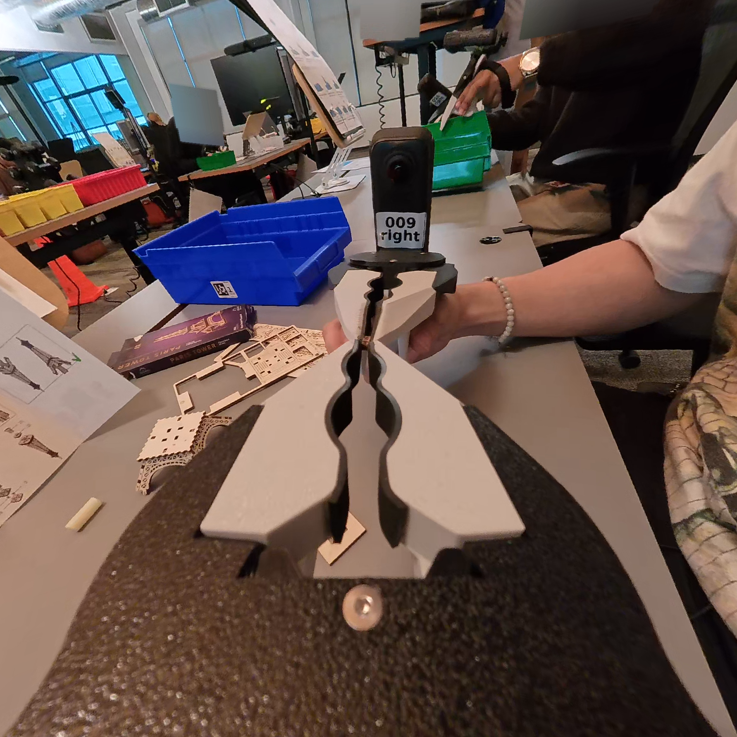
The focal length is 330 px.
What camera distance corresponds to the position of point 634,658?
0.047 meters

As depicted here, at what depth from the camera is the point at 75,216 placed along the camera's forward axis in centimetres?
152.9

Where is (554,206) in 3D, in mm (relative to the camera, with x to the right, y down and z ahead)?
(567, -492, 1044)

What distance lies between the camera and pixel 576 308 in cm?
32.7

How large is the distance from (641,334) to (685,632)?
327mm

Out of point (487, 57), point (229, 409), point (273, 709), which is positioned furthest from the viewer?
point (487, 57)

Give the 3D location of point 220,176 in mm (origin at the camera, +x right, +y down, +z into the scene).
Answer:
(-1341, -1718, 3057)

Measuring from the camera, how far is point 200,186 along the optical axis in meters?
3.170

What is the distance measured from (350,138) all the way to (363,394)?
1.064m

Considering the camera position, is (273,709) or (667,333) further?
(667,333)

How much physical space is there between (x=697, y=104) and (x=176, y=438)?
1.300 metres

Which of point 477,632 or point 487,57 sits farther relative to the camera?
point 487,57

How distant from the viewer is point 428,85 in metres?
0.903

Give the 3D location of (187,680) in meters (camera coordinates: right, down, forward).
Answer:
(-0.023, 0.040, 0.041)

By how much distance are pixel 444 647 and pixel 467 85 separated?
103.7 cm

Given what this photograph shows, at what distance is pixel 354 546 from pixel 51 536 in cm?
25.5

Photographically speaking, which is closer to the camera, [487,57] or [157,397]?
[157,397]

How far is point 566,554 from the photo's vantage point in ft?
0.197

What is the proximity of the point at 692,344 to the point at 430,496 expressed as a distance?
0.481m

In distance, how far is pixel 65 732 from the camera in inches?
1.49

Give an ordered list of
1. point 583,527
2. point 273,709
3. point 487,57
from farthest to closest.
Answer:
point 487,57
point 583,527
point 273,709

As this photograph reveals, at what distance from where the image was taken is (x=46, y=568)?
0.243 meters

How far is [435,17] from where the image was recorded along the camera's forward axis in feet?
6.630
